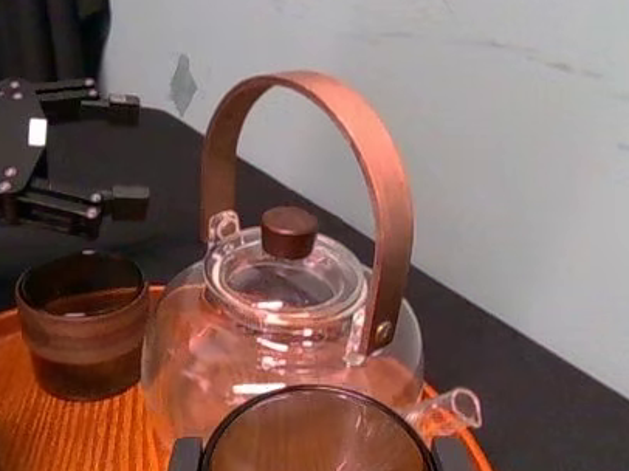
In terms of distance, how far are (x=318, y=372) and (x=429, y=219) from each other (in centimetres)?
27.3

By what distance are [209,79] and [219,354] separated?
0.541 metres

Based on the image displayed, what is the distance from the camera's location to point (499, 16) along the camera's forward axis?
425mm

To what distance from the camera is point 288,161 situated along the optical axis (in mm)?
653

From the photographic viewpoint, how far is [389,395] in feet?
0.881

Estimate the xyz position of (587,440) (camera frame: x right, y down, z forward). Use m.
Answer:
(0.158, 0.119, 0.348)

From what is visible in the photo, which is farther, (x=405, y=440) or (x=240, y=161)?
(x=240, y=161)

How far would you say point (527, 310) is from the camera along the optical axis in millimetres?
452

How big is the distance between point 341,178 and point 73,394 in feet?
1.104

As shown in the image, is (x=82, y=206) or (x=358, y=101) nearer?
(x=358, y=101)

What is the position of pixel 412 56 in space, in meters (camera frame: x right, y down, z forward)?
(0.077, -0.141, 0.493)

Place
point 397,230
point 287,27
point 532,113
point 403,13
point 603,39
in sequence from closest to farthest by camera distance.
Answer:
point 397,230
point 603,39
point 532,113
point 403,13
point 287,27

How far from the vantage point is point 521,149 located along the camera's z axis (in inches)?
16.98

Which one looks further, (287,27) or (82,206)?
(287,27)

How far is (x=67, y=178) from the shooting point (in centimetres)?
61.8

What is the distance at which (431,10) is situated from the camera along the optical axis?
46.9 cm

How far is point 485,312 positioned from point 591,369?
0.083 meters

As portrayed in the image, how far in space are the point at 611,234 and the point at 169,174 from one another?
43.3 centimetres

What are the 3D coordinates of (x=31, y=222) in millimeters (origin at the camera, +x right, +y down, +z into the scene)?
(-147, -7, 313)

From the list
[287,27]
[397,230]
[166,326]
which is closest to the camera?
[397,230]

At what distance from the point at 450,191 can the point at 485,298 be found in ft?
0.291

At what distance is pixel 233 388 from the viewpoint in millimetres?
268

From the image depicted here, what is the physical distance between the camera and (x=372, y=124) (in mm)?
241
